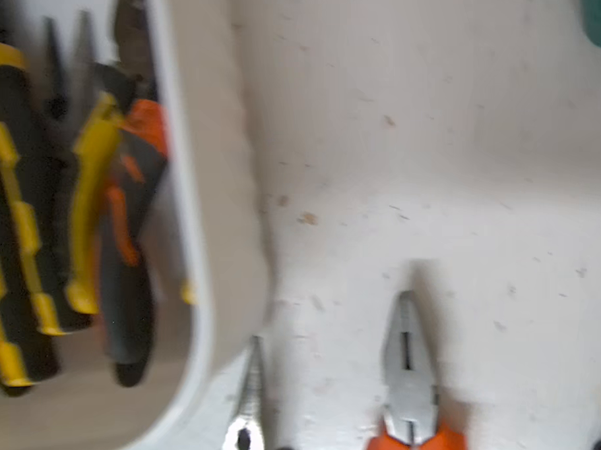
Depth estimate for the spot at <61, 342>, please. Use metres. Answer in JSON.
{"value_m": 0.252}
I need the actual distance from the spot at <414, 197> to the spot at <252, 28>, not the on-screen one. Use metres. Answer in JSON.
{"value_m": 0.105}
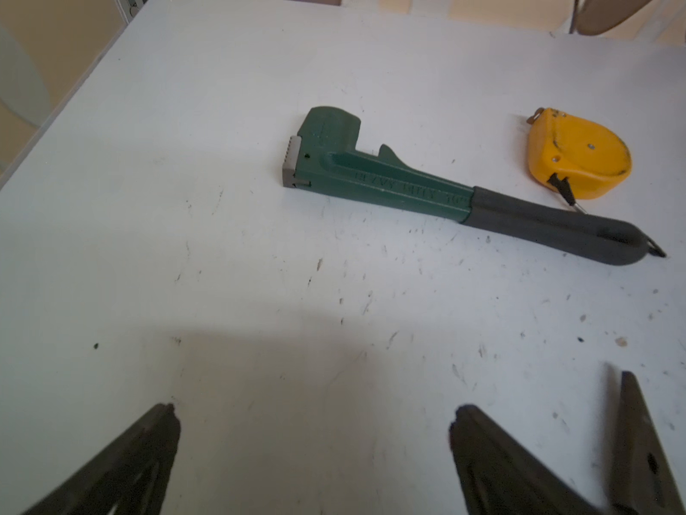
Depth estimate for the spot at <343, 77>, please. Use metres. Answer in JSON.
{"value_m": 0.254}
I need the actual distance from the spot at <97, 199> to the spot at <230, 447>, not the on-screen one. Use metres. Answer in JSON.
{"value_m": 0.161}
